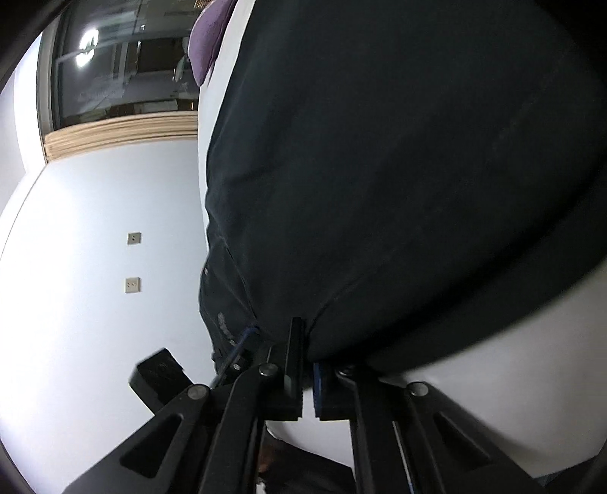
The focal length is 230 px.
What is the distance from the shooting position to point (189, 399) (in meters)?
0.066

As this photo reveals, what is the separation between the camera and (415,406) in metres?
0.064

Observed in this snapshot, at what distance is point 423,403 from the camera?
0.211 ft

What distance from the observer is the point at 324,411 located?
0.227 feet

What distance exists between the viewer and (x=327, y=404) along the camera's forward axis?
0.070 m

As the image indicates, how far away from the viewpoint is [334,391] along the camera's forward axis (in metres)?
0.078

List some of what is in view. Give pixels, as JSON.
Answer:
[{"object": "pants", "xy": [379, 170]}]

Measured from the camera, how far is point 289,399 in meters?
0.074

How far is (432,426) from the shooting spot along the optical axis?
0.052m
